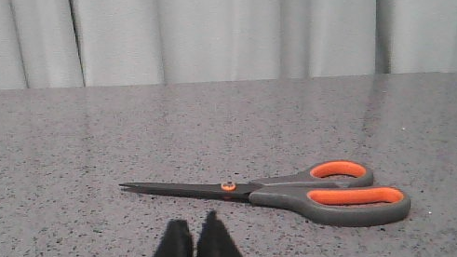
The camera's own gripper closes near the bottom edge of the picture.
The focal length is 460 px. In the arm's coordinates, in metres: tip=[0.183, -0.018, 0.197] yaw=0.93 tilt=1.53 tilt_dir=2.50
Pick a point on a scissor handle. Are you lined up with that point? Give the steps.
Scissor handle: at (326, 206)
Going straight down, the gripper lands: below the picture
Offset right in the picture ≈ 0.089 m
Offset up in the picture ≈ 0.159 m
Picture right, in the arm's axes = (cos(yaw), sin(yaw)) = (cos(0.93), sin(0.93)) = (0.598, 0.802)
Picture up, in the arm's axes = (-sin(yaw), cos(yaw)) = (-0.802, 0.598)
Move = offset right · picture right + offset up · picture up = 0.089 · (0.598, 0.802) + 0.159 · (-0.802, 0.598) = (-0.074, 0.166) m
Target = tip + move = (0.183, -0.018) + (-0.074, 0.166) = (0.109, 0.148) m
Distance to move = √((-0.074)² + 0.166²) = 0.182 m
Lined up (within 0.02 m)? 0.182 ≥ 0.02, so no
